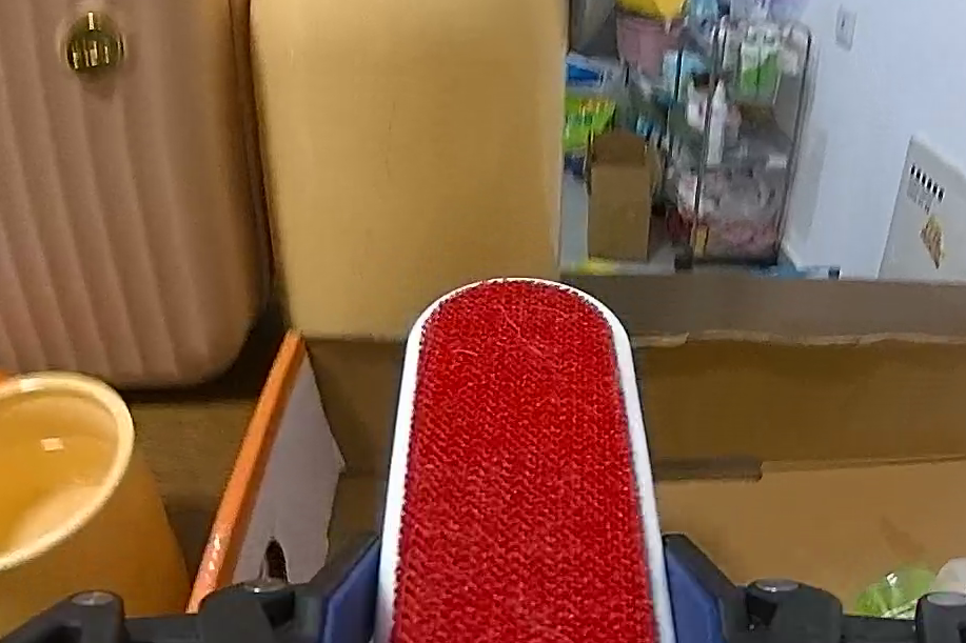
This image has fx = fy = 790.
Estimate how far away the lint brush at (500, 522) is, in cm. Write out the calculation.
Real span ≈ 5.1 cm
Opposite edges: (383, 516), (659, 532)
Span in pixels = √((659 - 383)² + (532 - 516)²) = 276 px
Distance = focal length × real span / span in pixels = 790 × 5.1 / 276 = 14.6 cm
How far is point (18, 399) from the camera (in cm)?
24.4
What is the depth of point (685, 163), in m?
2.058
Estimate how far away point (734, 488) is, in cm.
32.3
